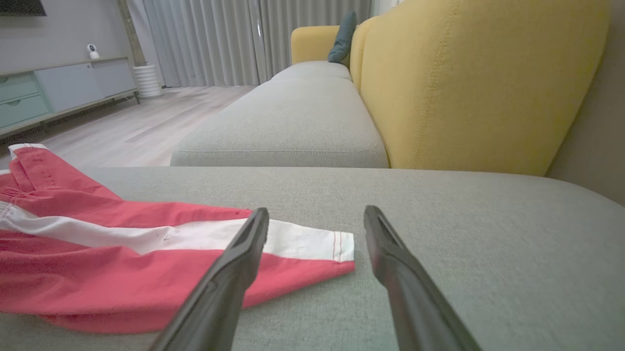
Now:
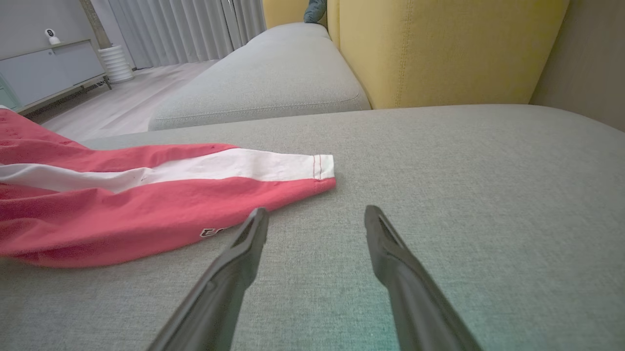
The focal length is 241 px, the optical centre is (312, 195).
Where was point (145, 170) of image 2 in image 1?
[169, 230]
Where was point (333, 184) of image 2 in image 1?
[352, 268]
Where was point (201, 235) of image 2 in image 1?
hidden
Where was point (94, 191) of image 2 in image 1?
[118, 249]
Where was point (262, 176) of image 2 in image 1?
[282, 251]
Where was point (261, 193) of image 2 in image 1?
[280, 272]
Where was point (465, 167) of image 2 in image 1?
[485, 259]
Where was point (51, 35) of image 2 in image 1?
[92, 50]
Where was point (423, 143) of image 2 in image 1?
[442, 223]
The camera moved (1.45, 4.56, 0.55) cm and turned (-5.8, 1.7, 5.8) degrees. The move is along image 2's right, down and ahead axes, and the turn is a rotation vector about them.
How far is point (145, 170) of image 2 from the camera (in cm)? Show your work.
In image 1: (169, 230)
Lens distortion: small
With the camera's turn undone = (169, 230) rotated by (5.8, -1.7, -5.8) degrees = (164, 220)
Parallax in y = 220 − 170 = 50 px
Pixels from centre = 220 − 195 = 25 px
Depth = (focal length × move down − pixels from centre × move ahead) / parallax = (241 × 4.56 − 25 × 0.55) / 50 = (1098.96 − 13.75) / 50 = 1085.21 / 50 = 21.7 cm
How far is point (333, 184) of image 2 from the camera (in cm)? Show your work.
In image 1: (352, 268)
Lens distortion: small
With the camera's turn undone = (352, 268) rotated by (5.8, -1.7, -5.8) degrees = (350, 238)
Parallax in y = 238 − 184 = 54 px
Pixels from centre = 238 − 195 = 43 px
Depth = (focal length × move down − pixels from centre × move ahead) / parallax = (241 × 4.56 − 43 × 0.55) / 54 = (1098.96 − 23.65) / 54 = 1075.31 / 54 = 19.9 cm
